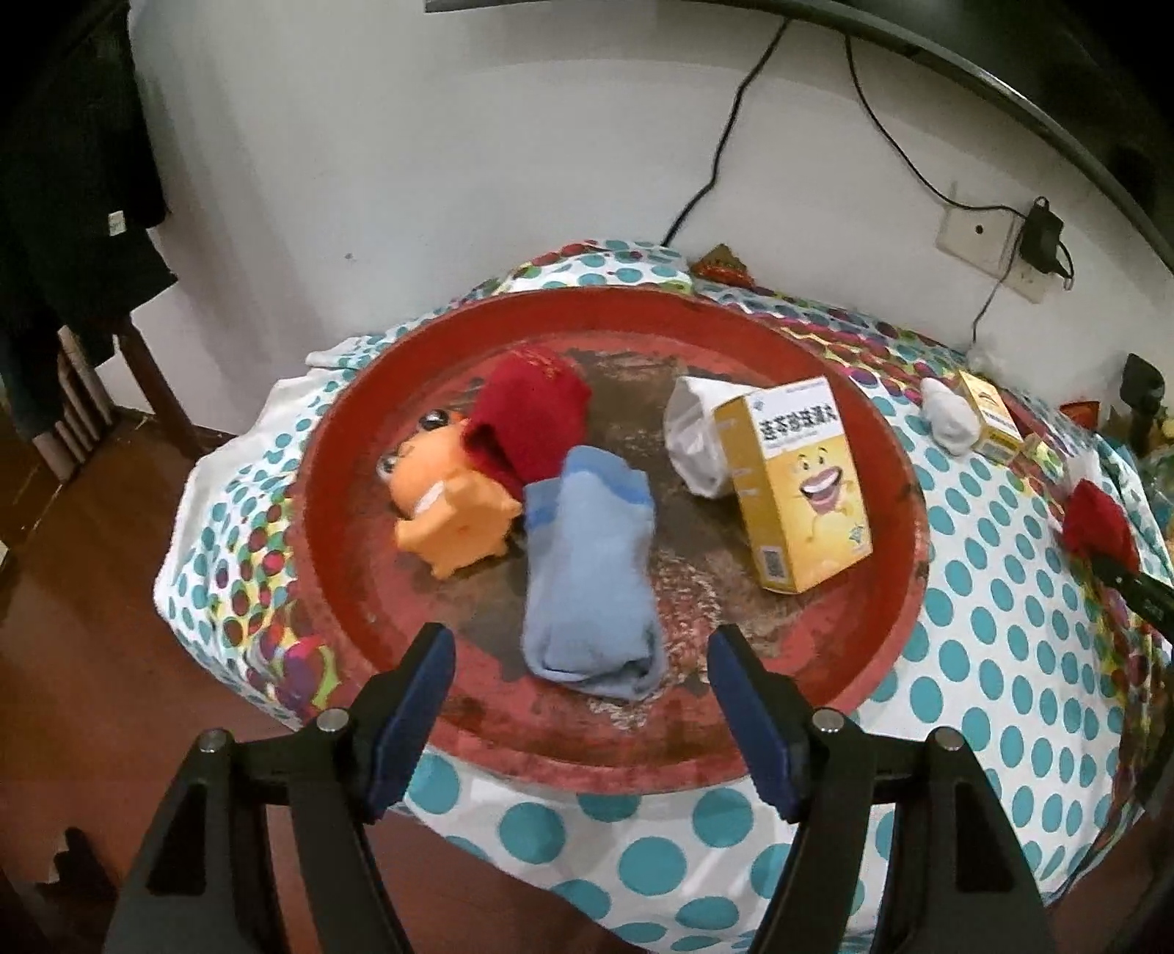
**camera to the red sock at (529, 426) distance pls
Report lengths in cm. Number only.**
18.6

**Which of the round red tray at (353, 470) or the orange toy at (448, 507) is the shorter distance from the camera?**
orange toy

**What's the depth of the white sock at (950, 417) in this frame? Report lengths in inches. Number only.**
9.8

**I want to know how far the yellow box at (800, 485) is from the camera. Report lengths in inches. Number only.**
6.7

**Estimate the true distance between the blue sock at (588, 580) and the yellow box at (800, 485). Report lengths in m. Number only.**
0.097

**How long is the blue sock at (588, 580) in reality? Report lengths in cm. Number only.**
10.0

